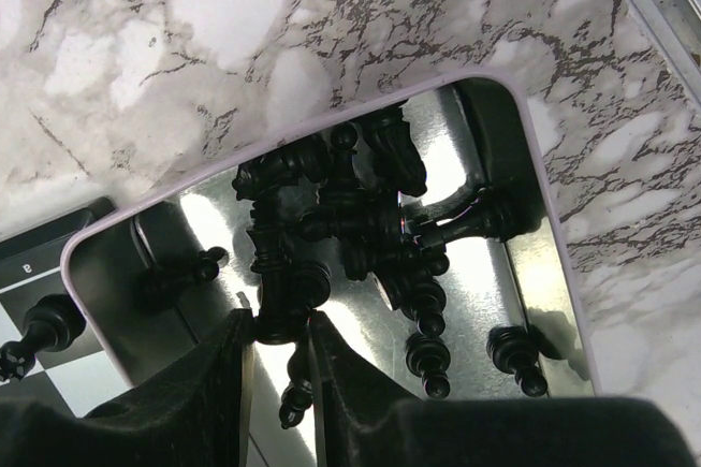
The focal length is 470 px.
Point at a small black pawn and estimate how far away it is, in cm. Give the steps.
Position in the image: (510, 343)
Edge pixels: (497, 367), (538, 357)
Size in pixels = √((538 - 497)² + (367 - 357)²) = 42 px
Physical size ≈ 1.4 cm
Depth = focal length · physical size / size in pixels = 470 · 1.4 / 42 = 15.7 cm
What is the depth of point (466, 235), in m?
0.141
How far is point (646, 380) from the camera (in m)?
0.172
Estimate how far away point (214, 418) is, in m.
0.079
